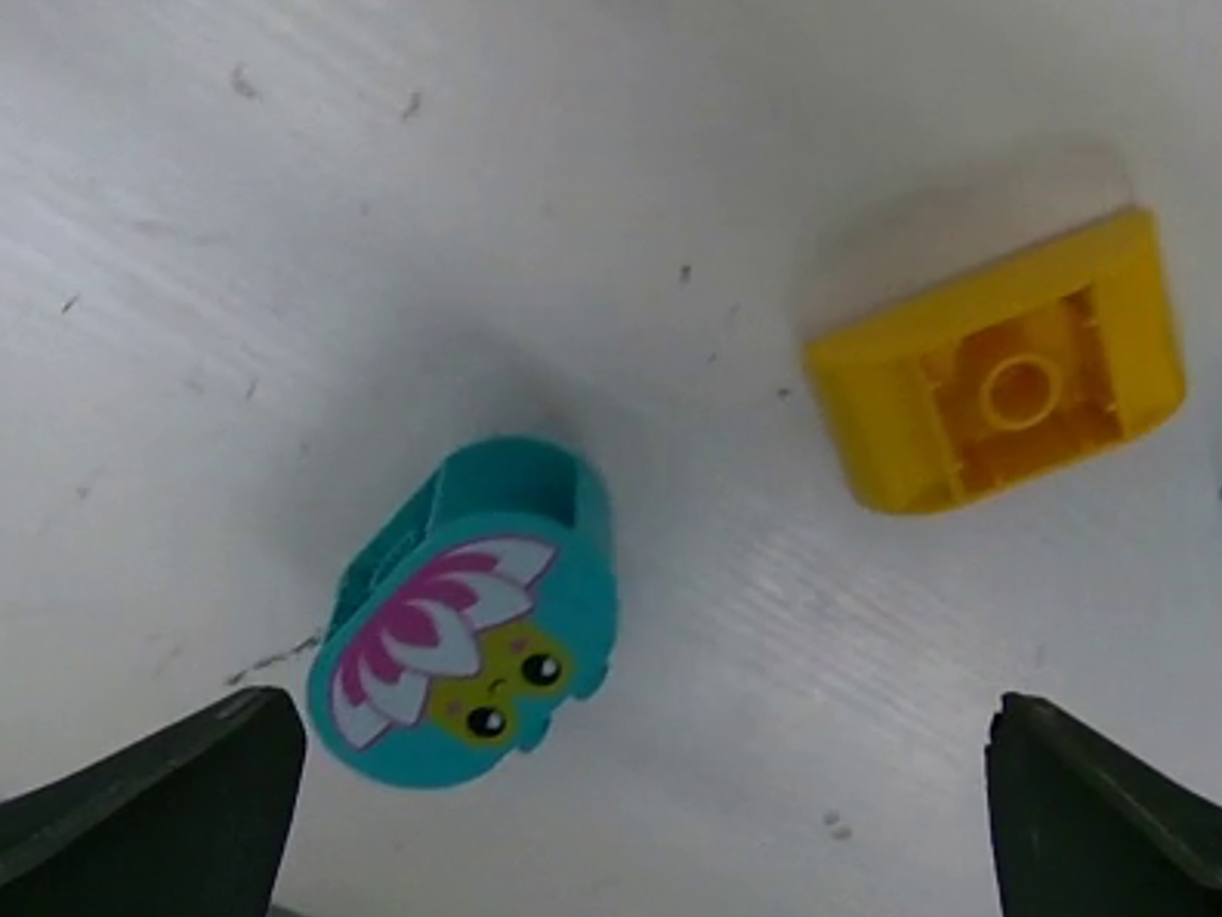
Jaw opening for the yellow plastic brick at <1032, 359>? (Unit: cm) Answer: approx. 4 cm
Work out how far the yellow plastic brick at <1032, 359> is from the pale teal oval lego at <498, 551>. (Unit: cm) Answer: approx. 9 cm
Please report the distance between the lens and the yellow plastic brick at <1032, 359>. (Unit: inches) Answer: approx. 8 in
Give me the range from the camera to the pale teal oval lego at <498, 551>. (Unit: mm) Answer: approx. 198 mm
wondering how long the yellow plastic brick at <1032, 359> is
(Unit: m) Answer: approx. 0.06 m
